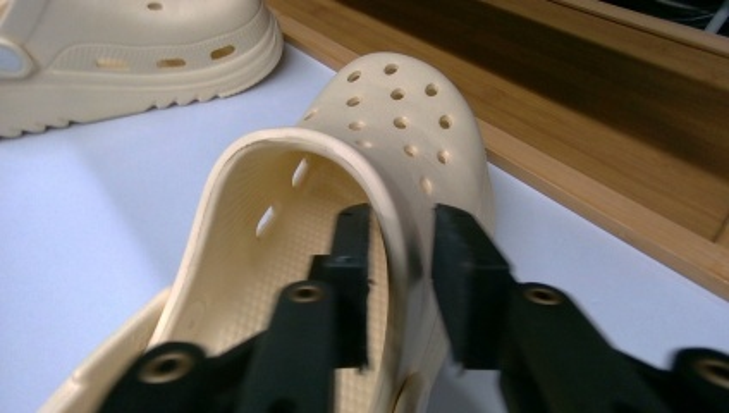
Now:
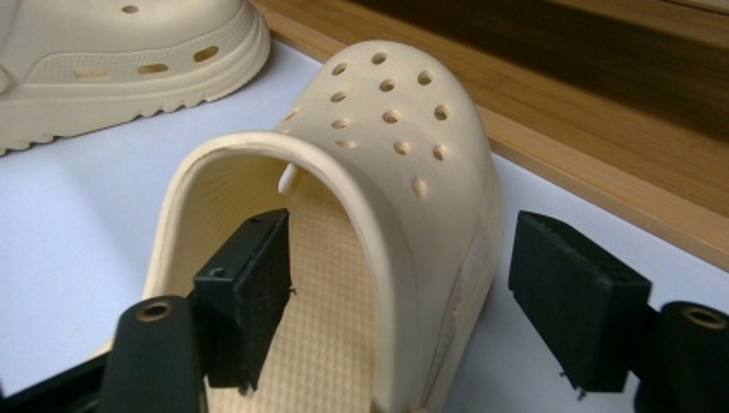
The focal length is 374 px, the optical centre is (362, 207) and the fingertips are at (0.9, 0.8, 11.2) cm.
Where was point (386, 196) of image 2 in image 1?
[400, 190]
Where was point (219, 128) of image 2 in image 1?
[230, 123]
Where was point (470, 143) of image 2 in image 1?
[469, 150]
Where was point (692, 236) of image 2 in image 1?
[659, 246]
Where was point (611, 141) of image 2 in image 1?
[594, 158]
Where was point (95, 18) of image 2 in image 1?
[121, 12]
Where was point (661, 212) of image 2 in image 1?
[634, 223]
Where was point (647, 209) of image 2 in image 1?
[622, 219]
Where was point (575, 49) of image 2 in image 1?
[566, 71]
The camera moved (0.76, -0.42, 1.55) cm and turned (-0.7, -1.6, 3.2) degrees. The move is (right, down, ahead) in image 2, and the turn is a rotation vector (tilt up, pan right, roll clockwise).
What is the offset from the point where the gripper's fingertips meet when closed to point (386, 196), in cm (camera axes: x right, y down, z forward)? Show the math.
Same point in image 1: (400, 190)
Lens distortion: small
Corrected for the turn = (400, 190) rotated by (0.7, 1.6, -3.2) degrees = (409, 183)
Shift in x = 409 - 386 = 23 px
Pixels from centre = 409 - 362 = 47 px
Depth = (focal length * move right - pixels from centre * move ahead) / shift = (374 * 0.76 - 47 * 1.55) / 23 = (284.24 - 72.85) / 23 = 211.39 / 23 = 9.2 cm
Right of the camera = (x - centre x) * depth / focal length = (386 - 362) * 9.2 / 374 = 0.6 cm
Down from the camera = (y - centre y) * depth / focal length = (196 - 207) * 9.2 / 374 = -0.3 cm
Offset = (right, down, depth) - fingertips = (0.6, -0.3, 9.2) - (0.9, 0.8, 11.2) = (-0.3, -1.1, -2.0) cm
Between the fingers? maybe
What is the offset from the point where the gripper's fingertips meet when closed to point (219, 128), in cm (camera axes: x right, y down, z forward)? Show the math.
Same point in image 1: (230, 123)
Lens distortion: small
Corrected for the turn = (230, 123) rotated by (0.7, 1.6, -3.2) degrees = (237, 126)
Shift in x = 237 - 219 = 18 px
Pixels from centre = 237 - 362 = -125 px
Depth = (focal length * move right - pixels from centre * move ahead) / shift = (374 * 0.76 - (-125) * 1.55) / 18 = (284.24 - (-193.75)) / 18 = 477.99 / 18 = 26.6 cm
Right of the camera ≈ -10.3 cm
Down from the camera ≈ -5.7 cm
Offset = (right, down, depth) - fingertips = (-10.3, -5.7, 26.6) - (0.9, 0.8, 11.2) = (-11.2, -6.5, 15.4) cm
Between the fingers? no
